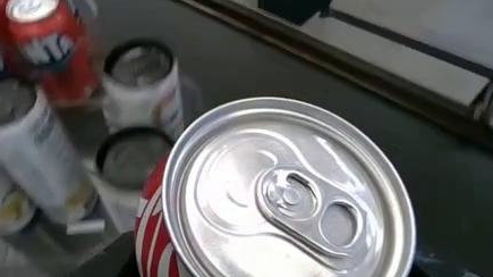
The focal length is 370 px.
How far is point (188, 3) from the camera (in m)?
0.588
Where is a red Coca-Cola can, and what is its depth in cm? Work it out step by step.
Position in the image: (275, 226)
Edges: (136, 257), (413, 215)
Size in the image = sqrt((413 - 136)**2 + (257 - 215)**2) = 280 px
Real size ~ 6.1 cm
Depth = focal length * real size / size in the image = 370 * 6.1 / 280 = 8.1 cm
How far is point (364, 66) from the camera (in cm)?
48.7
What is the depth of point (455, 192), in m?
0.405
